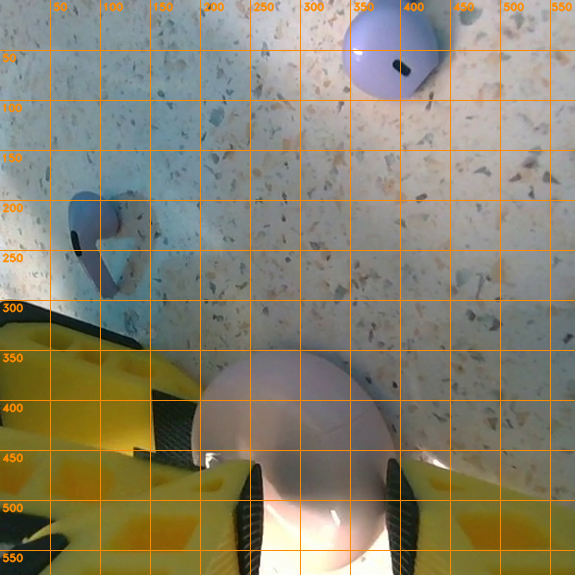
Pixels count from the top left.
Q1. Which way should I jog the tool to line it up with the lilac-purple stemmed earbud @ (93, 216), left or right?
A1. Left.

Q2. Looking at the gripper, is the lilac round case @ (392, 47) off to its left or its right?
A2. Right.

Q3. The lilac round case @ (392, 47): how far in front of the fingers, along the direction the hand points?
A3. 2.4cm.

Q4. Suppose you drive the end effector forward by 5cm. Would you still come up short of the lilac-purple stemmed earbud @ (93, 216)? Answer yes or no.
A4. Yes.

